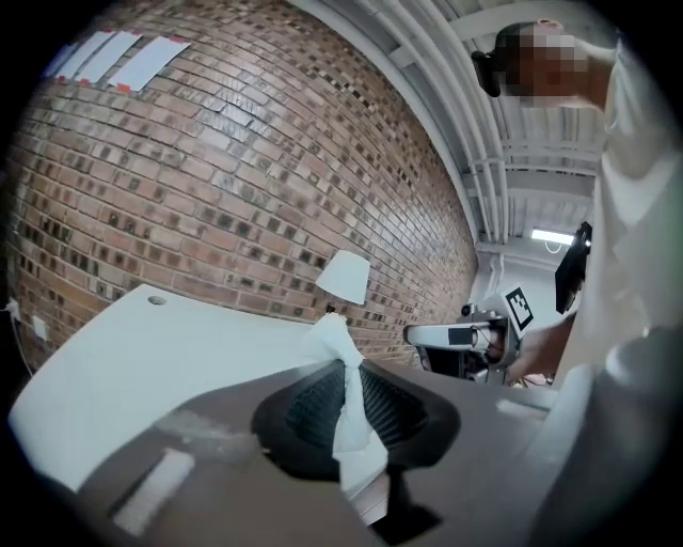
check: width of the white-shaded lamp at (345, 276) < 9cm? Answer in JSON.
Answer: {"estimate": false}
